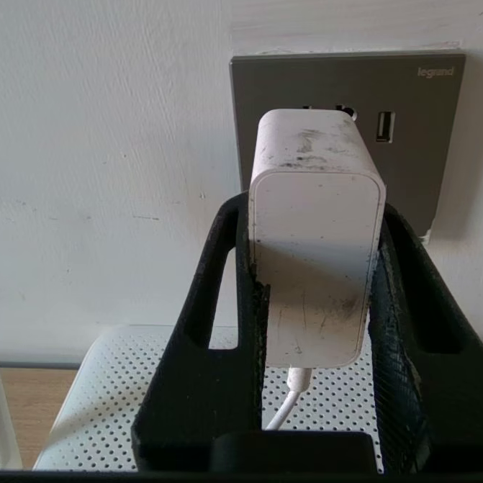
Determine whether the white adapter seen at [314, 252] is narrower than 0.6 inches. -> No.
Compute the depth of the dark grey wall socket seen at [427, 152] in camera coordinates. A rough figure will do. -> About 20 centimeters.
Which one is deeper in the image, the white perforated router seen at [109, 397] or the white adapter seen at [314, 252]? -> The white perforated router.
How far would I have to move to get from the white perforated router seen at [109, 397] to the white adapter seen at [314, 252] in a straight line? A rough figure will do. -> About 18 centimeters.
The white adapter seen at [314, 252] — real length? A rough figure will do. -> About 7 centimeters.
